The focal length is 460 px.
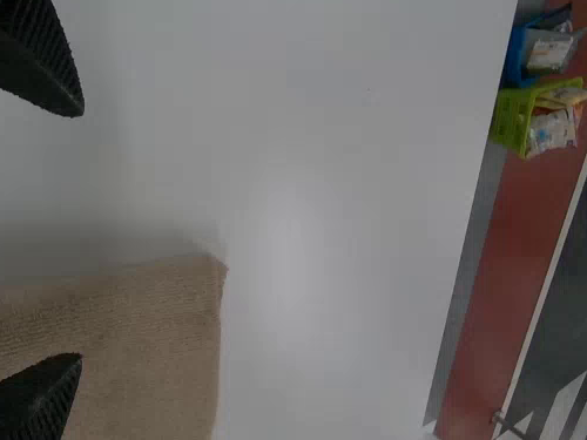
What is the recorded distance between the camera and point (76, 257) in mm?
269

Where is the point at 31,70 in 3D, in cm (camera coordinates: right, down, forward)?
(-8.1, -4.6, 13.7)

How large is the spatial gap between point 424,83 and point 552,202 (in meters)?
2.612

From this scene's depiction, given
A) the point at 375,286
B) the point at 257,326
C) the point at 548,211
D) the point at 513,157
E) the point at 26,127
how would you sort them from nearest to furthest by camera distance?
the point at 26,127
the point at 257,326
the point at 375,286
the point at 513,157
the point at 548,211

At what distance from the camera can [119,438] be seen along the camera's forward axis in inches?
11.66

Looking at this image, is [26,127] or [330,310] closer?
[26,127]

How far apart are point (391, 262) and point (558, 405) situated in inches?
186.67

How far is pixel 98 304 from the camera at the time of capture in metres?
0.255

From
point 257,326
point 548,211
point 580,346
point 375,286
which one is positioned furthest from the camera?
point 580,346

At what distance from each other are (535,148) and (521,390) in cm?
244.1

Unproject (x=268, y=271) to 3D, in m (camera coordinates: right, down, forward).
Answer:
(-0.020, 0.041, 0.367)

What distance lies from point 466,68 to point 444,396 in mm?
2703

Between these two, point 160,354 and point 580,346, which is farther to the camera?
point 580,346

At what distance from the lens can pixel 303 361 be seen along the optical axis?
0.433 m

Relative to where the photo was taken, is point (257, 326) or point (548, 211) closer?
point (257, 326)

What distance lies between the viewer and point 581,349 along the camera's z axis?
403.0 centimetres

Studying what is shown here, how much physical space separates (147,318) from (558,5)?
2271 millimetres

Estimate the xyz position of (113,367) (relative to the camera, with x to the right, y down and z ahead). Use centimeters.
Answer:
(-11.1, 9.1, 27.3)

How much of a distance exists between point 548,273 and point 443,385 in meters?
1.017

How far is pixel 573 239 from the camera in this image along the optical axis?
3.034 m

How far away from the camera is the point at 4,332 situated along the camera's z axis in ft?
0.751

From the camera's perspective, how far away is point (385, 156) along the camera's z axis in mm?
400

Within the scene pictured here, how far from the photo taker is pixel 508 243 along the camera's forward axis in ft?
8.237
